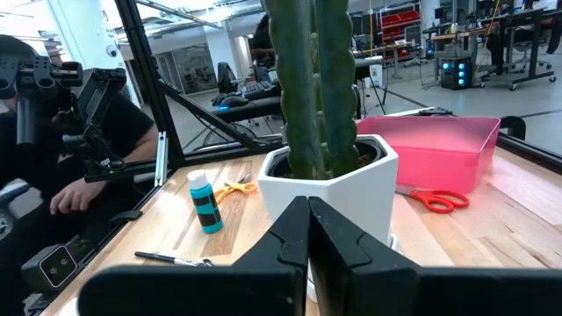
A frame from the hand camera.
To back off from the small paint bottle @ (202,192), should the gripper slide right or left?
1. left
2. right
2.
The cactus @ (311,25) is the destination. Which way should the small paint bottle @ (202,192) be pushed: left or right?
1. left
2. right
2.
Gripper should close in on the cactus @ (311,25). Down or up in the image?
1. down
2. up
2.
